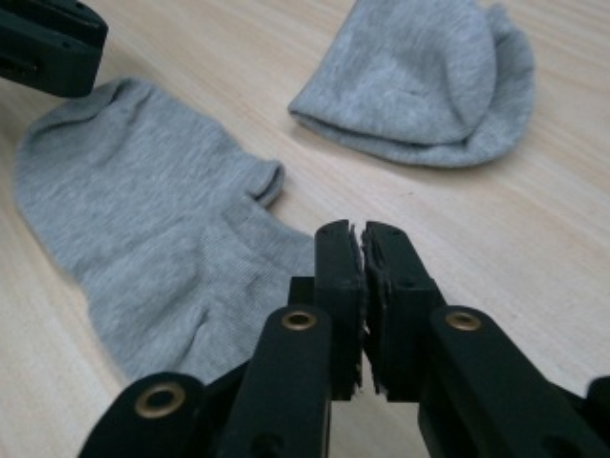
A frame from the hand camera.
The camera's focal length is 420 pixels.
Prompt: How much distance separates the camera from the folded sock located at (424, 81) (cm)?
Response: 16.2 cm

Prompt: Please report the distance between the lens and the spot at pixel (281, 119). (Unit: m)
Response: 0.179 m

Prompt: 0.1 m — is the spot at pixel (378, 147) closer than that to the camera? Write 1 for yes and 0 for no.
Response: 0

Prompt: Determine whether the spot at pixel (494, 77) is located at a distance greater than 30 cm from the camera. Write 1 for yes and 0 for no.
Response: 0

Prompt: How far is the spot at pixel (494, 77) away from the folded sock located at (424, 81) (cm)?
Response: 2.6 cm

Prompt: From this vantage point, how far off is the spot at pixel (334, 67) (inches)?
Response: 6.5 in

